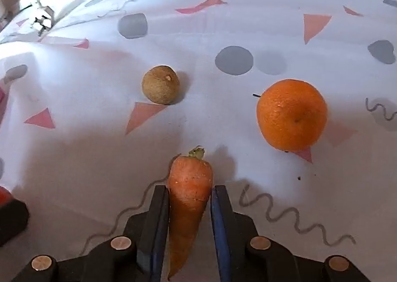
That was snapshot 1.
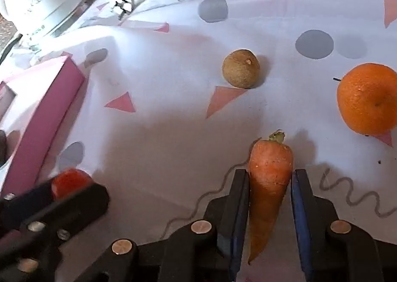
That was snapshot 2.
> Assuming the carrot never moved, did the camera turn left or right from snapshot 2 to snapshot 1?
Right
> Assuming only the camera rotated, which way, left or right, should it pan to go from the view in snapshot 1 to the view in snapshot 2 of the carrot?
Left
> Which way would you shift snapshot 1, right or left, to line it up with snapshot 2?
Right
